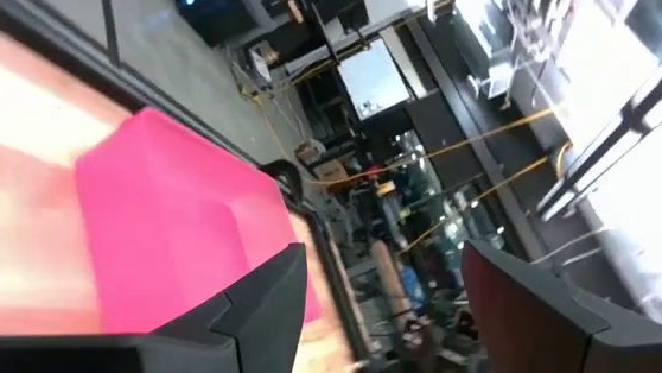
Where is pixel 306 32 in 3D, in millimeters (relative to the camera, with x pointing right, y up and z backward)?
(-270, 1732, -4362)

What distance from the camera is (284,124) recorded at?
187.81 inches

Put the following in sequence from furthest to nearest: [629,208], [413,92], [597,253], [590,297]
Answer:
[413,92]
[597,253]
[629,208]
[590,297]

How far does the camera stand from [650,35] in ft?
8.138

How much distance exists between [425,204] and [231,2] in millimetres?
3125

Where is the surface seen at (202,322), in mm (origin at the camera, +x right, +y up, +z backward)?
(-21, -22, -62)

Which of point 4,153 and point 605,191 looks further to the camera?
point 605,191

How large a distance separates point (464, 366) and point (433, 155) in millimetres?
4757

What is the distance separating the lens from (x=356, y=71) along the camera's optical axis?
5.574 m

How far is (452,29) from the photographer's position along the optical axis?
5.091 metres

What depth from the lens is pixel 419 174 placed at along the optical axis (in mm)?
4922

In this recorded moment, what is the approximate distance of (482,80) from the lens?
4792 mm

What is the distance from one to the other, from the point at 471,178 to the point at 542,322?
17.309 feet

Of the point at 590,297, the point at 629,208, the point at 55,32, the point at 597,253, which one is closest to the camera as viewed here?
the point at 590,297

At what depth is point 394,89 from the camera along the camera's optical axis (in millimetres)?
5411

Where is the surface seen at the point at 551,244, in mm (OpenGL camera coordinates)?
(2761, -721, -4657)

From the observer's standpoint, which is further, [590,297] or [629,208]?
[629,208]

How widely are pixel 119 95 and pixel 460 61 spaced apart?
5589mm

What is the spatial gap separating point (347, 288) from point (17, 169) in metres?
0.714

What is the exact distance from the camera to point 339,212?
16.580ft

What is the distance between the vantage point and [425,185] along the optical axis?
4.881m

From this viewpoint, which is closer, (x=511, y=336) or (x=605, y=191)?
(x=511, y=336)

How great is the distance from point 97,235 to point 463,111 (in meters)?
5.460
